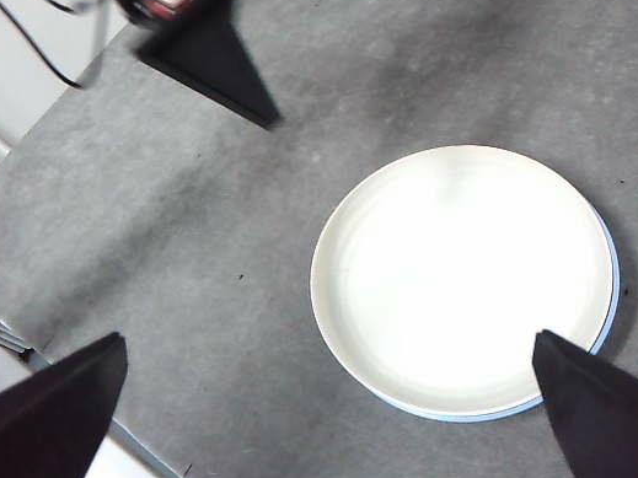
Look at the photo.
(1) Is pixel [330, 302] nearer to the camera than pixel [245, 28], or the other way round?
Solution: The nearer one is pixel [330, 302].
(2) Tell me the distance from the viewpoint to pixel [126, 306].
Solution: 20.9 inches or so.
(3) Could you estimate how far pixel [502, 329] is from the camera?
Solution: I'd say 14.7 inches.
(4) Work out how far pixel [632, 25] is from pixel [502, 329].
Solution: They're about 11.6 inches apart.
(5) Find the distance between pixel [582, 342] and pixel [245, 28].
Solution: About 21.8 inches.
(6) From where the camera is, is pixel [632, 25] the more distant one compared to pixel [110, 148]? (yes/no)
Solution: No
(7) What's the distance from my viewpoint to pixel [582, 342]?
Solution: Looks like 13.4 inches.
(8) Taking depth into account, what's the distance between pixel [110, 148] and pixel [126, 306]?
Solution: About 9.6 inches apart.
